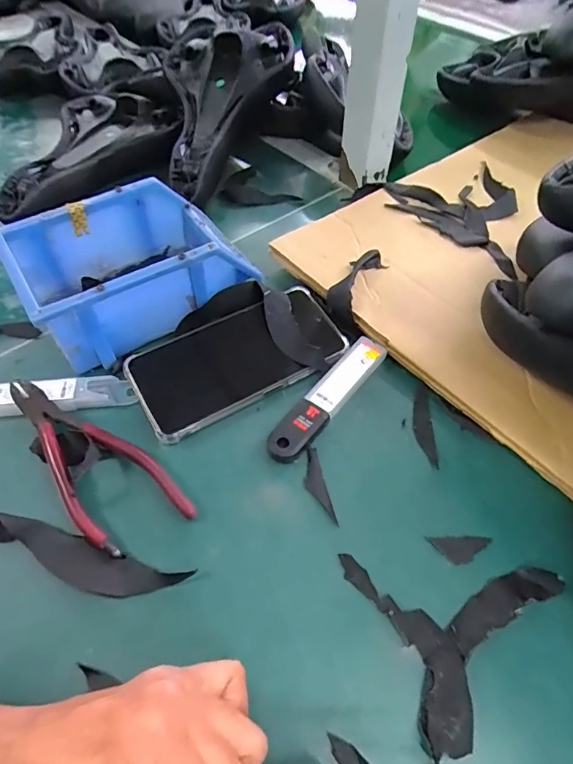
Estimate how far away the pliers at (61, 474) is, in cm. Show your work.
Opposite edges: (10, 383), (194, 518)
Real span across the line of sight ≈ 15.9 cm
Span in pixels = √((194 - 10)² + (518 - 383)²) = 228 px
Focal length ≈ 470 px
Distance from the camera = focal length · real span / span in pixels = 470 · 15.9 / 228 = 32.8 cm
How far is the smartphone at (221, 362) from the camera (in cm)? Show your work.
Opposite edges: (137, 396), (320, 304)
Real span across the line of sight ≈ 16.4 cm
Span in pixels = √((320 - 137)² + (396 - 304)²) = 205 px
Distance from the camera = focal length · real span / span in pixels = 470 · 16.4 / 205 = 37.6 cm
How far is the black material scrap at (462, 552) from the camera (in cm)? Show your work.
Opposite edges: (426, 540), (491, 539)
Real span across the line of sight ≈ 4.1 cm
Span in pixels = √((491 - 426)² + (540 - 539)²) = 65 px
Distance from the camera = focal length · real span / span in pixels = 470 · 4.1 / 65 = 29.6 cm
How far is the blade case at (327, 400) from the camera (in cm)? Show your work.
Opposite edges: (373, 342), (272, 458)
Real span across the line of sight ≈ 11.8 cm
Span in pixels = √((373 - 272)² + (458 - 342)²) = 154 px
Distance from the camera = focal length · real span / span in pixels = 470 · 11.8 / 154 = 36.0 cm
